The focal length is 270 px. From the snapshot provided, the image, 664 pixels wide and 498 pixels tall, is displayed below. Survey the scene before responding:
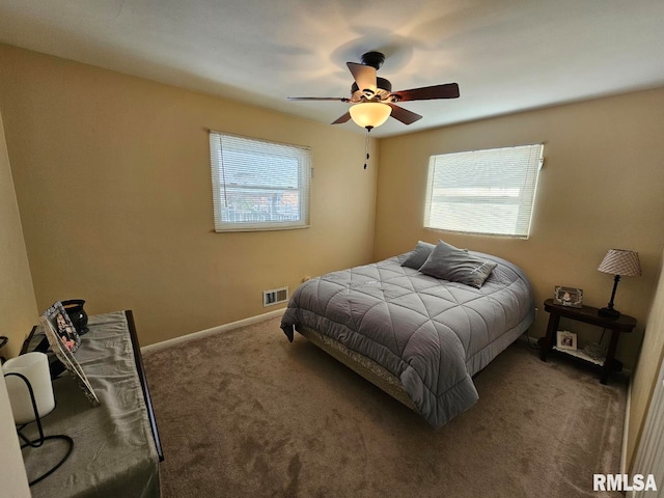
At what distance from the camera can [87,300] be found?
7.19 ft

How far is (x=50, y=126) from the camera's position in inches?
75.3

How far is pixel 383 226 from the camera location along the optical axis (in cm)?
429

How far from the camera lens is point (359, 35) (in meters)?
1.59

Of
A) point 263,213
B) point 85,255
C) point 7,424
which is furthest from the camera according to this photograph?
point 263,213

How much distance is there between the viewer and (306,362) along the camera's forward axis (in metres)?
2.44

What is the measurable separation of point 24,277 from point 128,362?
123cm

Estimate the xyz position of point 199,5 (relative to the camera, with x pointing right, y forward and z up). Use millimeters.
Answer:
(-669, 1365, 1231)

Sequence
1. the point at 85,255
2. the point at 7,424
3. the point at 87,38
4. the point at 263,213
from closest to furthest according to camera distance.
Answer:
the point at 7,424 < the point at 87,38 < the point at 85,255 < the point at 263,213

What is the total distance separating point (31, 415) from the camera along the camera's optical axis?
0.94 meters

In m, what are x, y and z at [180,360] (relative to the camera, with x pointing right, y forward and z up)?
(-1.36, 2.42, -1.00)

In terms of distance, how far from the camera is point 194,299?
2.73m

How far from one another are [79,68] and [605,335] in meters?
4.87

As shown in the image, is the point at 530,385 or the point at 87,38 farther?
the point at 530,385

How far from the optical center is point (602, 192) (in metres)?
2.42

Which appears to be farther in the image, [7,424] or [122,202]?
[122,202]

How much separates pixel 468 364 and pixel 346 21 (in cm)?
223

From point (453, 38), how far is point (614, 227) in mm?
2200

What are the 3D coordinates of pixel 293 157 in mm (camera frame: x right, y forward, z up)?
(-462, 3201, 1089)

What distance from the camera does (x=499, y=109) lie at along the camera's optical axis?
2.74 meters

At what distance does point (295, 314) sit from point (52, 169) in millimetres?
2137

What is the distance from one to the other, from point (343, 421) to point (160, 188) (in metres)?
2.41

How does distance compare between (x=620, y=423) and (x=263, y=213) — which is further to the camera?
(x=263, y=213)
